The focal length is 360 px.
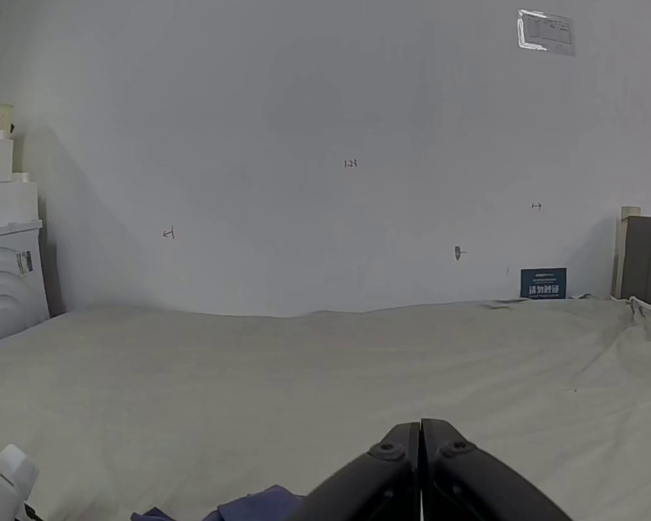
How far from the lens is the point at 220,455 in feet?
1.51

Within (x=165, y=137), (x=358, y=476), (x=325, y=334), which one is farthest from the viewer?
(x=165, y=137)

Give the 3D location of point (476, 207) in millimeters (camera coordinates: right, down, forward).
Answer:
(473, -172, 1071)

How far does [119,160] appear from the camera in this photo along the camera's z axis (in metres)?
1.23

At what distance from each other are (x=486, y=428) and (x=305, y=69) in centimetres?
110.7

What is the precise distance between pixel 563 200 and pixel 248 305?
1126 mm

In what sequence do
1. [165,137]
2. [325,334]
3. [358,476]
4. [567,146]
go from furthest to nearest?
[165,137]
[567,146]
[325,334]
[358,476]

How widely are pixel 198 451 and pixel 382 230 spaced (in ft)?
2.74

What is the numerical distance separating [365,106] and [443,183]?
34.8 cm

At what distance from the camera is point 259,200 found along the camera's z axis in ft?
3.82

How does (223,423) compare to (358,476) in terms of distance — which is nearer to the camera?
(358,476)

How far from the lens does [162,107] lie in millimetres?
1169

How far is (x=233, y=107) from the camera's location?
1133 mm

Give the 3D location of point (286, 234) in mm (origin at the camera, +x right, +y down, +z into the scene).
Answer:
(-126, -83, 1168)

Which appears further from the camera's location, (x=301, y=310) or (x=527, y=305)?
(x=301, y=310)

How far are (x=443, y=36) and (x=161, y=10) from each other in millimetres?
1051

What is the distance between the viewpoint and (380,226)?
112.3 cm

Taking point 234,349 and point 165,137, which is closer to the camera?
point 234,349

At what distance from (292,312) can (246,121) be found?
64.0cm

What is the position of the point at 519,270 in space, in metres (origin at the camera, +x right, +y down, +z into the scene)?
(0.636, 0.033, 1.077)

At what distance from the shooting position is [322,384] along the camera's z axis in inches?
25.51

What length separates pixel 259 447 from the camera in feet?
1.57

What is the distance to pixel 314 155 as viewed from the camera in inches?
44.11
